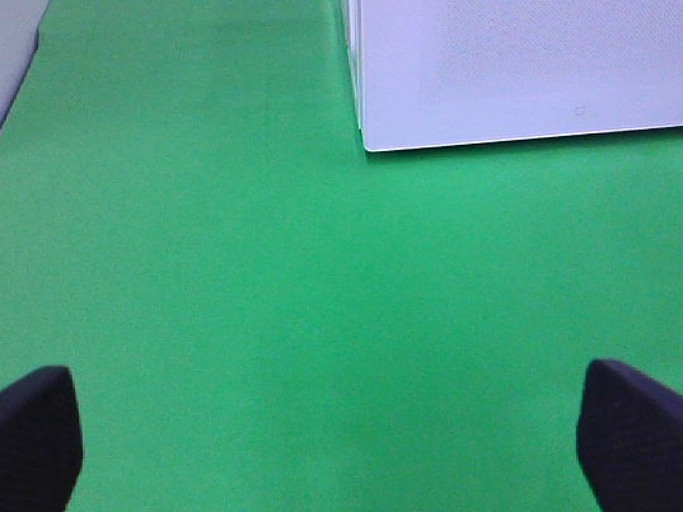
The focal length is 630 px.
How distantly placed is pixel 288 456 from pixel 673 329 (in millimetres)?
266

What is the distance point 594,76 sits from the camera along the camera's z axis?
0.517 m

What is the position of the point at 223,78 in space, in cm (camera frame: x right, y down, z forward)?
(-12.6, -19.0, 66.5)

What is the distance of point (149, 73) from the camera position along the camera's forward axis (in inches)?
26.74

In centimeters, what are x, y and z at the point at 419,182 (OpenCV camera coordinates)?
(6.6, -6.3, 53.7)

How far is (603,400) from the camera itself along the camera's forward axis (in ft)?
0.373

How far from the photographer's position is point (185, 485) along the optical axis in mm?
370

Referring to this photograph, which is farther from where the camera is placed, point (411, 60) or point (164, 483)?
point (411, 60)

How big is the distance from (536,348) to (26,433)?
367 mm

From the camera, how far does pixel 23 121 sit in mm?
633

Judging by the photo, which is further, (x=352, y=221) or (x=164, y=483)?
(x=352, y=221)

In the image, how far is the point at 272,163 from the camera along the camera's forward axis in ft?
1.860

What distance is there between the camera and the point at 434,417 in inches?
15.37

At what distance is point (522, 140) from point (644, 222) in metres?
0.129

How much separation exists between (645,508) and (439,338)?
328 mm

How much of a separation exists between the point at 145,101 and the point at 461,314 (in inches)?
15.89

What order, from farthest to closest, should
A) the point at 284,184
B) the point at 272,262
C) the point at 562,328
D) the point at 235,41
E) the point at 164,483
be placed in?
the point at 235,41
the point at 284,184
the point at 272,262
the point at 562,328
the point at 164,483

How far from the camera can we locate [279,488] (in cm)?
36.5

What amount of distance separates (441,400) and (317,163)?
0.256 meters

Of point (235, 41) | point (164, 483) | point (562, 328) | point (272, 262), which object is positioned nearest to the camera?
point (164, 483)

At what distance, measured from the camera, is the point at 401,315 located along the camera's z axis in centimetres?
44.4

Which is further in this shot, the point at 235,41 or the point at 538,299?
the point at 235,41

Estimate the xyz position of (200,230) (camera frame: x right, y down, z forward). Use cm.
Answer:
(-11.6, -2.1, 51.3)
